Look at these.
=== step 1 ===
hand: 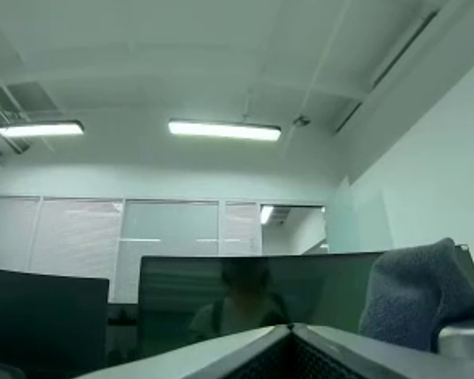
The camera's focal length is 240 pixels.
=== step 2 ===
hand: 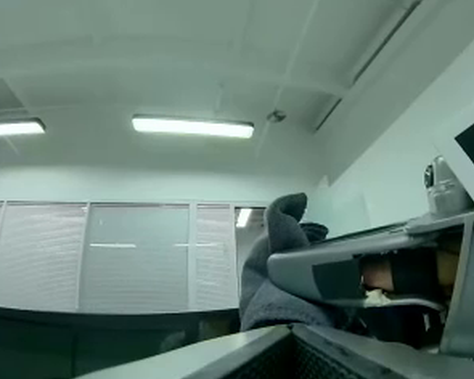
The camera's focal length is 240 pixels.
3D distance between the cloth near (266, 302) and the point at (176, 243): 2.6 meters
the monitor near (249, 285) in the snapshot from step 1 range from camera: 0.3 meters
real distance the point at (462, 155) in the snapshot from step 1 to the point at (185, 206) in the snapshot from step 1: 2.9 meters
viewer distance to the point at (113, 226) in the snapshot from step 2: 2.6 meters
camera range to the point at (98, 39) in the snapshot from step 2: 2.2 meters
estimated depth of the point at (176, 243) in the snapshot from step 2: 2.6 meters
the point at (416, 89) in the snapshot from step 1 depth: 2.0 meters
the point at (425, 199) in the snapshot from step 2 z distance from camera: 1.4 meters
